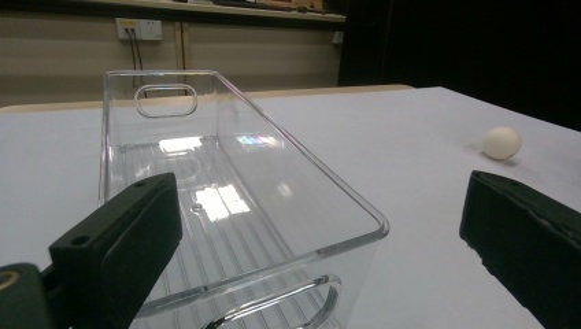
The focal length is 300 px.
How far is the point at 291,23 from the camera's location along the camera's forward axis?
1.503m

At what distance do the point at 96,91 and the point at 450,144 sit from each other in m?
1.467

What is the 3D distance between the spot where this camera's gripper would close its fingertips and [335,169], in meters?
0.193

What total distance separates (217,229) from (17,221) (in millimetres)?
134

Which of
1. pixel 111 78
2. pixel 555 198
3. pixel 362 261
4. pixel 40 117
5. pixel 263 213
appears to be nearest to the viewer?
pixel 362 261

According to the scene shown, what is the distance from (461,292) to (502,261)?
143 mm

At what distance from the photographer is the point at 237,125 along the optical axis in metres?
0.261

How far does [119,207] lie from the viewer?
0.065m

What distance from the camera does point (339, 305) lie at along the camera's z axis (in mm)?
132

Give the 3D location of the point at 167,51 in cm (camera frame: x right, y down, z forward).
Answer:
(-58.6, -54.0, 141.1)

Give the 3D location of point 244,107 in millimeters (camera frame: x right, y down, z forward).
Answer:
(-37, -46, 239)

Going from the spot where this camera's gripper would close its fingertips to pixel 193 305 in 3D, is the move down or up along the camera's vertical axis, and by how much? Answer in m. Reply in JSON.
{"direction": "down", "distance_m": 0.037}

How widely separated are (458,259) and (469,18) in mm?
1057

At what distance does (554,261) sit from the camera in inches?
2.23

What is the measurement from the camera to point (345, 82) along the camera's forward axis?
1485 mm

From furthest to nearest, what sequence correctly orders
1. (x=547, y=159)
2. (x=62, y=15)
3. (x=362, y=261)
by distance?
(x=62, y=15), (x=547, y=159), (x=362, y=261)

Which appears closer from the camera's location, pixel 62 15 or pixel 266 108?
pixel 266 108

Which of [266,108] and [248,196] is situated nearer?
[248,196]

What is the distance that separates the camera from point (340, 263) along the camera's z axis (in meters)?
0.114

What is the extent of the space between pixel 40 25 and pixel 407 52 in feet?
4.838

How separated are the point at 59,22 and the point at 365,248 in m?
1.530

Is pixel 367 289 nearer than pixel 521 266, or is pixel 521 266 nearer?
pixel 521 266

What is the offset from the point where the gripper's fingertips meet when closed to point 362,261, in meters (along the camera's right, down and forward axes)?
(0.019, 0.031, 0.005)

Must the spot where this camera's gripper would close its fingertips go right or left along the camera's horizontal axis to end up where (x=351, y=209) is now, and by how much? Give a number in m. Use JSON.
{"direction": "right", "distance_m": 0.018}

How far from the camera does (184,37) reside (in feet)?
4.643

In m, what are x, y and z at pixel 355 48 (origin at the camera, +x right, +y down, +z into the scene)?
(0.305, -0.546, 1.396)

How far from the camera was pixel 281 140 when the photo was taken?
0.188m
